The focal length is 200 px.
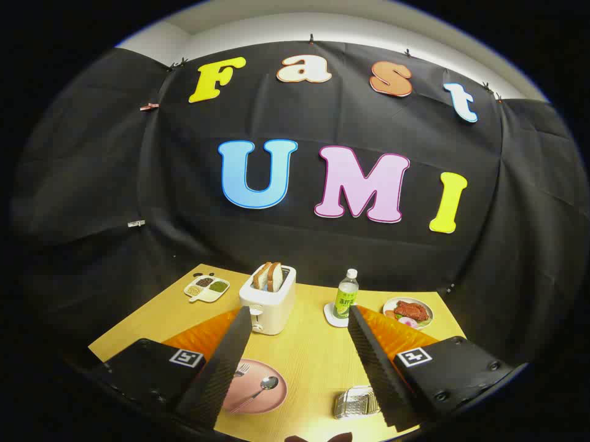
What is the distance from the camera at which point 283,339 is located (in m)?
0.482

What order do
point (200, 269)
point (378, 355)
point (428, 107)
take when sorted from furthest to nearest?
point (200, 269), point (428, 107), point (378, 355)

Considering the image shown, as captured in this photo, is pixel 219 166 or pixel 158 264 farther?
pixel 158 264

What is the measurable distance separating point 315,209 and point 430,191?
491 millimetres

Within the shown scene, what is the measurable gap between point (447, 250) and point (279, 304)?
804 millimetres

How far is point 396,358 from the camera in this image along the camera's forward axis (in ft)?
0.203

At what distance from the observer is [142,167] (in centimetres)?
79.5

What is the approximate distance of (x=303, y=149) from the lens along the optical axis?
2.371 feet

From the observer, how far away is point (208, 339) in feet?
0.290

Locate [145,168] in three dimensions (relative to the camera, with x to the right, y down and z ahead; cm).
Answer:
(-78.5, -32.5, 81.1)

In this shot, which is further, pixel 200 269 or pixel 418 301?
pixel 200 269

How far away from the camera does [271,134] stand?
72.2 centimetres

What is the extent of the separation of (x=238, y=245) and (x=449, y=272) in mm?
1045

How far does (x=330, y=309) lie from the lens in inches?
24.60

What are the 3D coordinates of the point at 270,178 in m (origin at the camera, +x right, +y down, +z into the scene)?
(-0.098, -0.192, 0.770)

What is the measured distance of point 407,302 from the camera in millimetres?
624

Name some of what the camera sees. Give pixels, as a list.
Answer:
- pink plate (267, 402)
- wire cutlery holder (355, 402)

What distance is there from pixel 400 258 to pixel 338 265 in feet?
0.918
